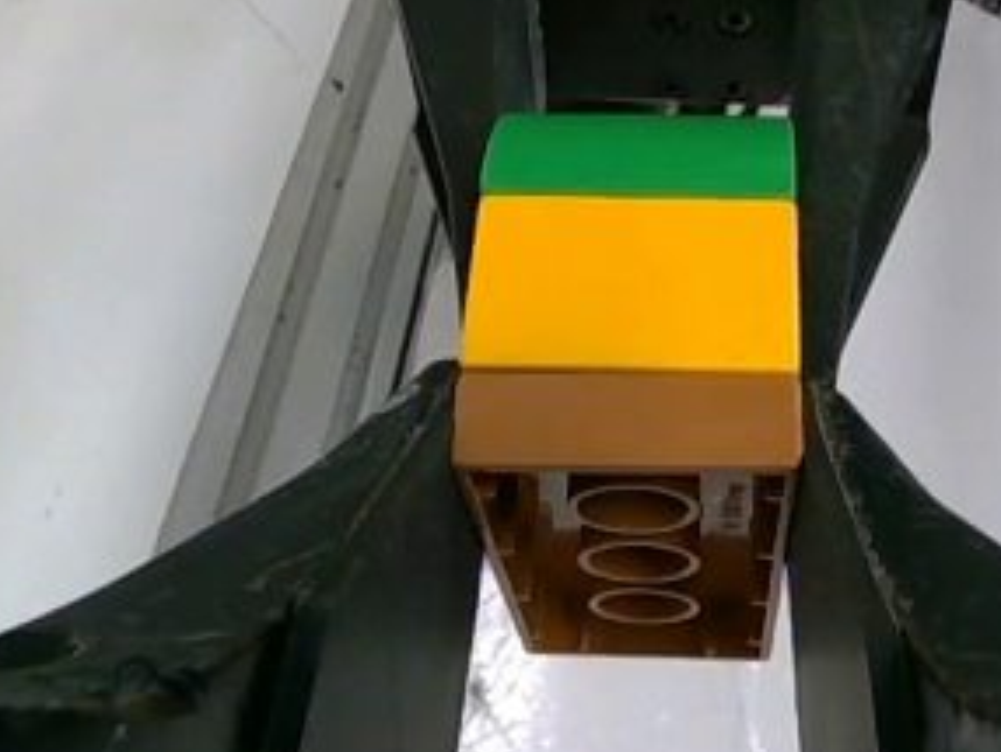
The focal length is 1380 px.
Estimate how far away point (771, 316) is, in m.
0.13
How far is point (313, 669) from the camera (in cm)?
8.1
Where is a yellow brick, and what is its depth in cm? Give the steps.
Location: (586, 281)
Opposite edges: (471, 282), (797, 286)
Size in pixels = sqrt((797 - 471)^2 + (286 - 282)^2) = 326 px
True size ≈ 3.2 cm
Depth = focal length * true size / size in pixels = 1380 * 3.2 / 326 = 13.5 cm
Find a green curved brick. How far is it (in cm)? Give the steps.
Location: (568, 155)
Opposite edges: (488, 153), (792, 157)
Size in pixels = sqrt((792 - 488)^2 + (157 - 153)^2) = 304 px
True size ≈ 3.2 cm
Depth = focal length * true size / size in pixels = 1380 * 3.2 / 304 = 14.5 cm
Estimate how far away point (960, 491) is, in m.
0.63
